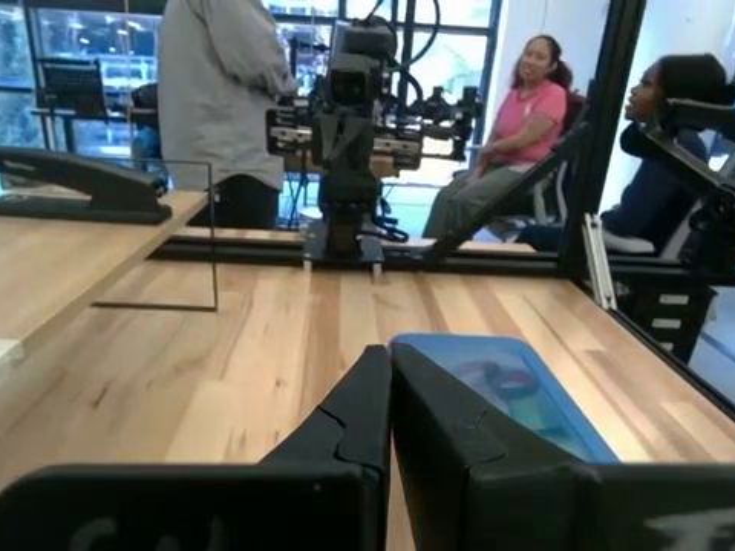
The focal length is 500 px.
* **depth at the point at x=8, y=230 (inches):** 15
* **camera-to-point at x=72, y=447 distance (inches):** 15
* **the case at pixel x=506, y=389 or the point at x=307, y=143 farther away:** point at x=307, y=143
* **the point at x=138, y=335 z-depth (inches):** 21
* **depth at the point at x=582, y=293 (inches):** 30
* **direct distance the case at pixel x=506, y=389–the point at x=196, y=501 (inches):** 17
